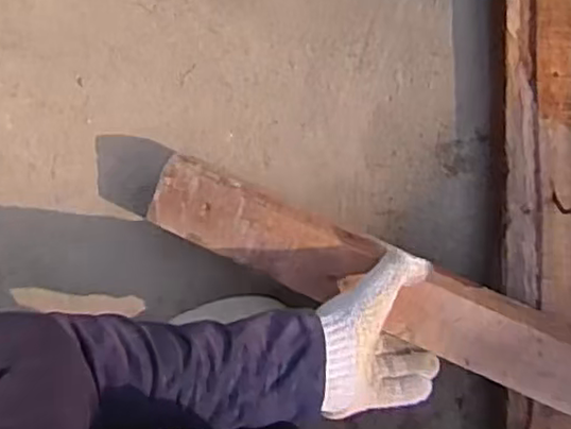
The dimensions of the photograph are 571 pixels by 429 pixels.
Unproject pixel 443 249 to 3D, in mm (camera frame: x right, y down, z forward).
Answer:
(151, 33, 656)

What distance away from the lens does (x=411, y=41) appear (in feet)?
2.08

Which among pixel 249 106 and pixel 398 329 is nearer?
pixel 398 329

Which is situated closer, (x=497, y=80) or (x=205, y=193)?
(x=205, y=193)

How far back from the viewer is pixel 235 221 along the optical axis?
57.3 cm

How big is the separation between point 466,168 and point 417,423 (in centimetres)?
24.6

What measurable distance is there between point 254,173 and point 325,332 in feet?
0.67

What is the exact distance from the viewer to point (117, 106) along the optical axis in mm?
629

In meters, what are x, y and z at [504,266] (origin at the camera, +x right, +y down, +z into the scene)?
(0.201, 0.047, 0.628)

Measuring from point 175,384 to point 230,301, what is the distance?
21.6 centimetres

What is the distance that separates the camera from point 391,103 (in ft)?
2.10

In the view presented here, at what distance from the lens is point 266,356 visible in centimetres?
45.6

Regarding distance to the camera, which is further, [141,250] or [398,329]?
[141,250]

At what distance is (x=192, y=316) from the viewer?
62.6 centimetres

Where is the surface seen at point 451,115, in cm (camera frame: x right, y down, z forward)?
(15.9, -9.5, 64.7)

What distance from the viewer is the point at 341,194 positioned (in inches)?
25.49

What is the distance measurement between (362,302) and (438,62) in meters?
0.27

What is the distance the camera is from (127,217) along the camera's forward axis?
0.64m

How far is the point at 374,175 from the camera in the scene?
25.45 inches

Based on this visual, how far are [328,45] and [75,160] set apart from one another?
0.834 feet

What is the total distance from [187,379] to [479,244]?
34.3cm
